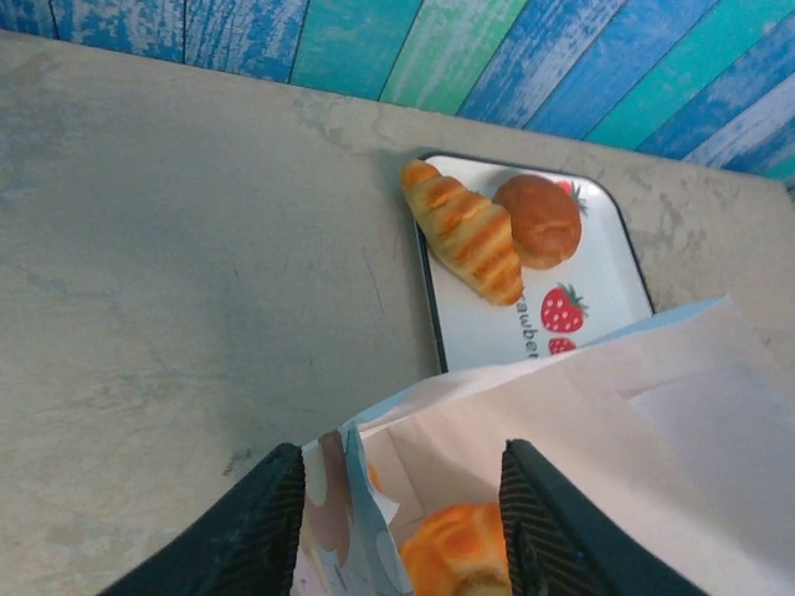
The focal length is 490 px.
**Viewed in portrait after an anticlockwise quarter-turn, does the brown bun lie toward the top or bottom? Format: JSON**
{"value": "top"}

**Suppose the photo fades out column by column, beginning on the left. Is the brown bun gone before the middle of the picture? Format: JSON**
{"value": "no"}

